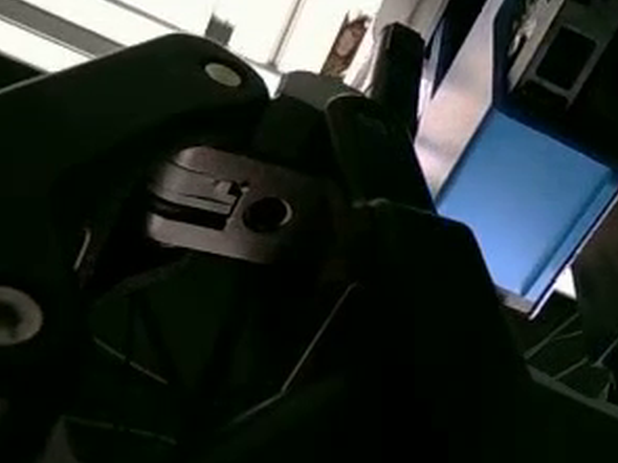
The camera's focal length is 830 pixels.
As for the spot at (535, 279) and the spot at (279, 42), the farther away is the spot at (279, 42).
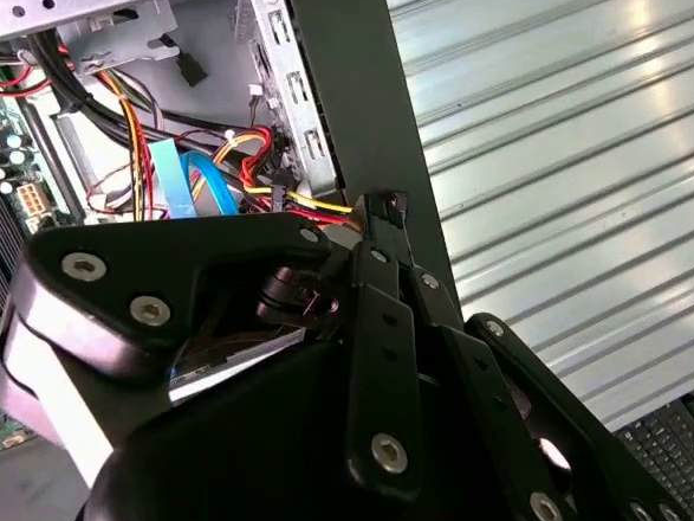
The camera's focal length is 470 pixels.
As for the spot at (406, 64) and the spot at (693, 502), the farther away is the spot at (693, 502).
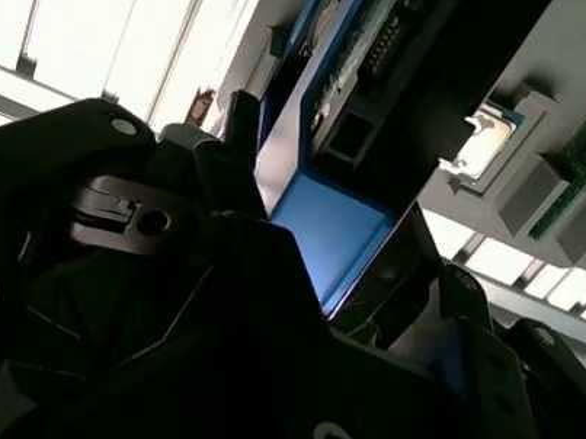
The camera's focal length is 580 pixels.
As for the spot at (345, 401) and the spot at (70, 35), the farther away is the spot at (70, 35).
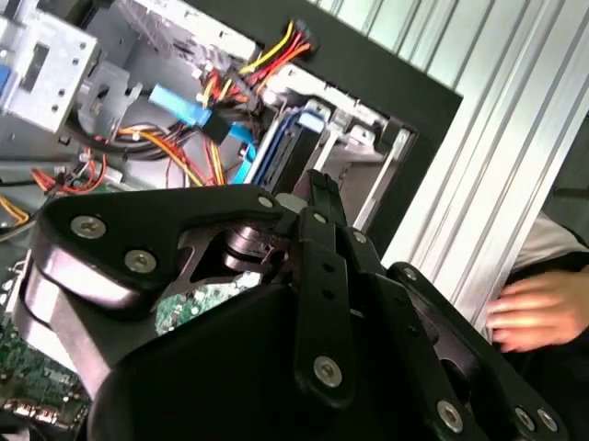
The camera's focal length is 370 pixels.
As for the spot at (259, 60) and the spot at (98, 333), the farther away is the spot at (259, 60).
